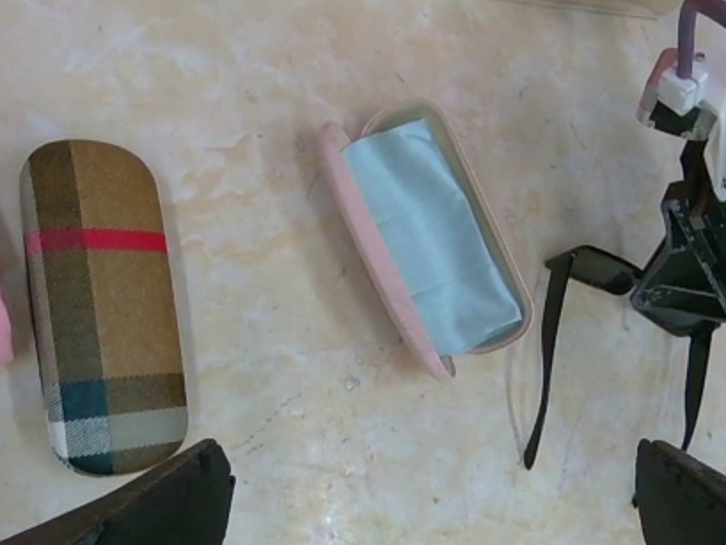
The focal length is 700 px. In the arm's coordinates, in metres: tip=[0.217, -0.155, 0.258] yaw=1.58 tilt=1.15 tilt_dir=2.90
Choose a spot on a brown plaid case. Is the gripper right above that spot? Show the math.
Brown plaid case: at (107, 334)
Going straight down, the gripper lands at: (206, 494)
Offset right in the picture ≈ -0.057 m
Offset up in the picture ≈ 0.069 m
Picture right, in the arm's axes = (cos(yaw), sin(yaw)) = (cos(1.58), sin(1.58)) = (-0.009, 1.000)
Picture up, in the arm's axes = (-sin(yaw), cos(yaw)) = (-1.000, -0.009)
Move = offset right · picture right + offset up · picture up = -0.057 · (-0.009, 1.000) + 0.069 · (-1.000, -0.009) = (-0.068, -0.058) m
Goal = tip + move = (0.217, -0.155) + (-0.068, -0.058) = (0.149, -0.213) m
Length of the move = √((-0.068)² + (-0.058)²) = 0.089 m
Lined up (within 0.02 m)? 0.089 ≥ 0.02, so no
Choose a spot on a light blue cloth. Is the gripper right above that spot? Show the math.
Light blue cloth: at (465, 302)
Going straight down, the gripper lands at: (206, 494)
Offset right in the picture ≈ 0.143 m
Offset up in the picture ≈ 0.120 m
Picture right, in the arm's axes = (cos(yaw), sin(yaw)) = (cos(1.58), sin(1.58)) = (-0.009, 1.000)
Picture up, in the arm's axes = (-sin(yaw), cos(yaw)) = (-1.000, -0.009)
Move = offset right · picture right + offset up · picture up = 0.143 · (-0.009, 1.000) + 0.120 · (-1.000, -0.009) = (-0.121, 0.142) m
Goal = tip + move = (0.217, -0.155) + (-0.121, 0.142) = (0.096, -0.013) m
Length of the move = √((-0.121)² + 0.142²) = 0.187 m
Lined up (within 0.02 m)? 0.187 ≥ 0.02, so no
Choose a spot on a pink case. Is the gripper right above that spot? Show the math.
Pink case: at (332, 142)
Going straight down, the gripper lands at: (206, 494)
Offset right in the picture ≈ 0.043 m
Offset up in the picture ≈ 0.186 m
Picture right, in the arm's axes = (cos(yaw), sin(yaw)) = (cos(1.58), sin(1.58)) = (-0.009, 1.000)
Picture up, in the arm's axes = (-sin(yaw), cos(yaw)) = (-1.000, -0.009)
Move = offset right · picture right + offset up · picture up = 0.043 · (-0.009, 1.000) + 0.186 · (-1.000, -0.009) = (-0.186, 0.041) m
Goal = tip + move = (0.217, -0.155) + (-0.186, 0.041) = (0.031, -0.114) m
Length of the move = √((-0.186)² + 0.041²) = 0.190 m
Lined up (within 0.02 m)? 0.190 ≥ 0.02, so no
